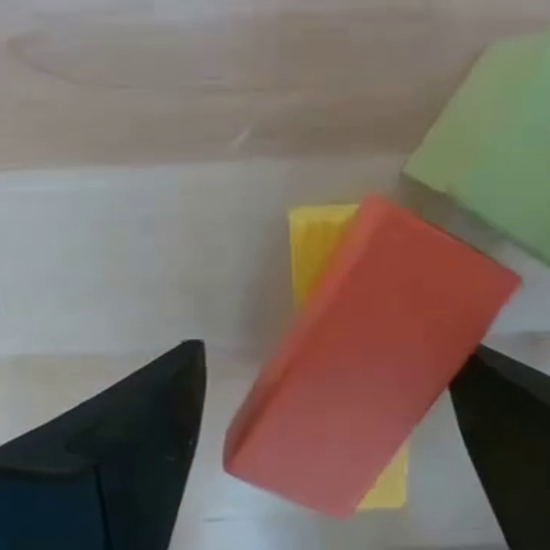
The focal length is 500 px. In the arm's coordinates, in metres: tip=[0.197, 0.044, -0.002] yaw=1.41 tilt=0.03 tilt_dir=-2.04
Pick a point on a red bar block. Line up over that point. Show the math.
Red bar block: at (407, 300)
Spot straight below the gripper: (329, 365)
Gap right in the picture ≈ 0.013 m
Gap up in the picture ≈ 0.021 m
Picture right, in the arm's axes = (cos(yaw), sin(yaw)) = (cos(1.41), sin(1.41)) = (0.160, 0.987)
Picture up, in the arm's axes = (-sin(yaw), cos(yaw)) = (-0.987, 0.160)
Move = gap right × picture right + gap up × picture up = 0.013 × (0.160, 0.987) + 0.021 × (-0.987, 0.160) = (-0.019, 0.016) m
Target = tip + move = (0.197, 0.044) + (-0.019, 0.016) = (0.178, 0.060) m
Distance to move = √((-0.019)² + 0.016²) = 0.025 m
Lined up before moving (within 0.02 m)? 0.025 ≥ 0.02, so no
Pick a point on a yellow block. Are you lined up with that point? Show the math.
Yellow block: at (318, 222)
Spot straight below the gripper: (329, 365)
Gap right in the picture ≈ -0.003 m
Gap up in the picture ≈ 0.030 m
Picture right, in the arm's axes = (cos(yaw), sin(yaw)) = (cos(1.41), sin(1.41)) = (0.160, 0.987)
Picture up, in the arm's axes = (-sin(yaw), cos(yaw)) = (-0.987, 0.160)
Move = gap right × picture right + gap up × picture up = -0.003 × (0.160, 0.987) + 0.030 × (-0.987, 0.160) = (-0.030, 0.002) m
Target = tip + move = (0.197, 0.044) + (-0.030, 0.002) = (0.167, 0.046) m
Distance to move = √((-0.030)² + 0.002²) = 0.030 m
Lined up (within 0.02 m)? 0.030 ≥ 0.02, so no
